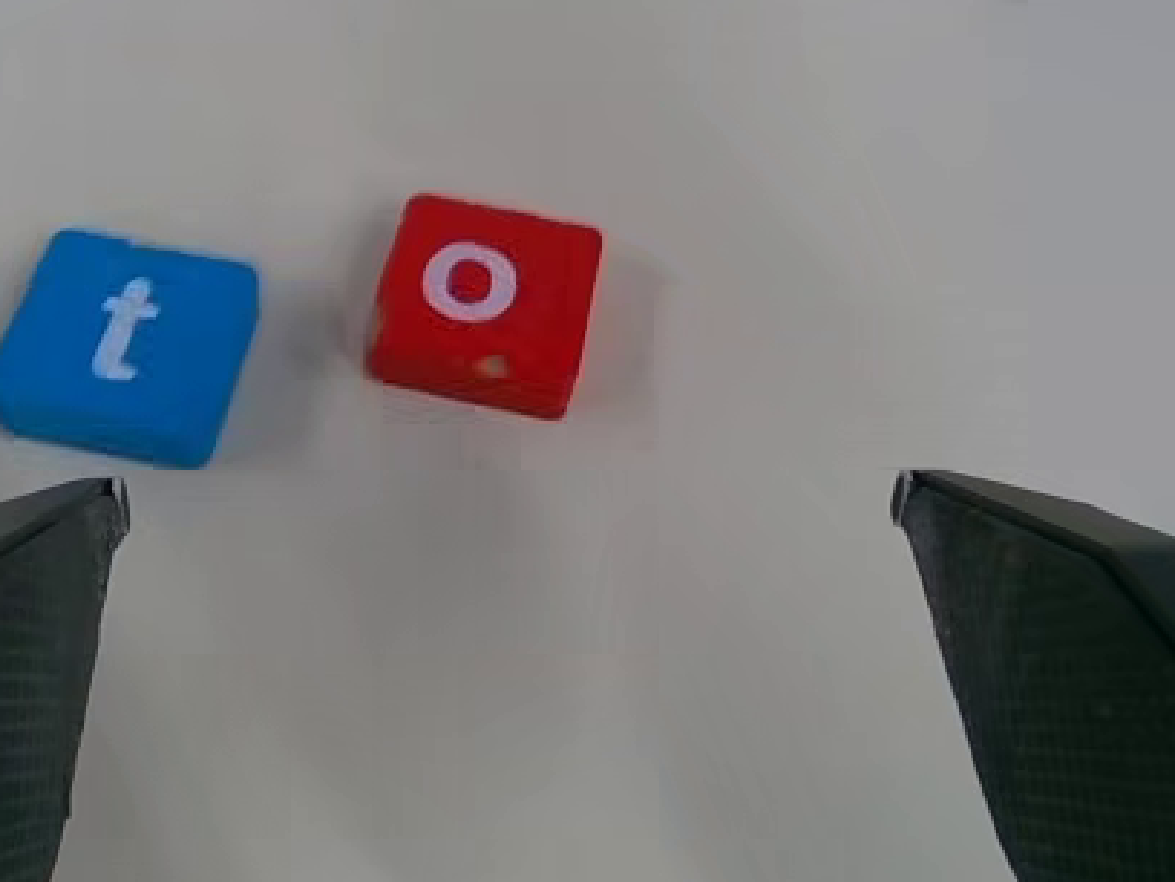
[request] need width of the blue square plastic-looking block near (125, 344)
[reply] About 3 cm.
[request] In the real world, how wide is the red block near (485, 286)?
[reply] About 3 cm.
[request] From where this photo was taken, how far away is the blue square plastic-looking block near (125, 344)?
[reply] About 15 cm.
[request] Quick check: how far is the blue square plastic-looking block near (125, 344) from the red block near (485, 286)?
[reply] About 5 cm.
[request] Guess how far the red block near (485, 286) is from the lens.
[reply] About 16 cm.
